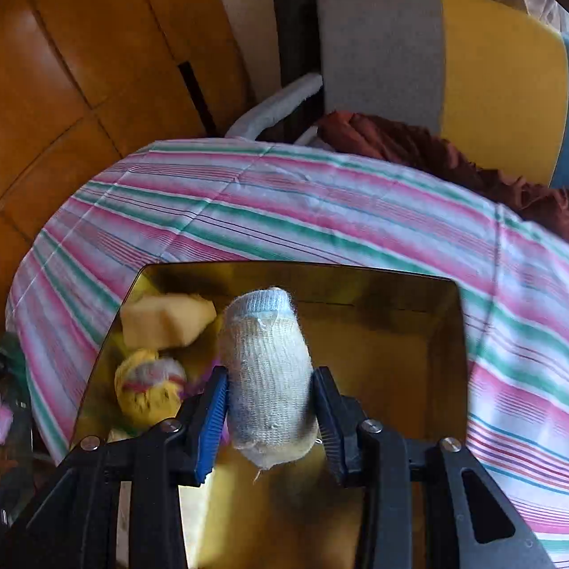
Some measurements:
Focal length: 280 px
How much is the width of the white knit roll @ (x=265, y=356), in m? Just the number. 0.033
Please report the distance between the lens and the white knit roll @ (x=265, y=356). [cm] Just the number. 10.4
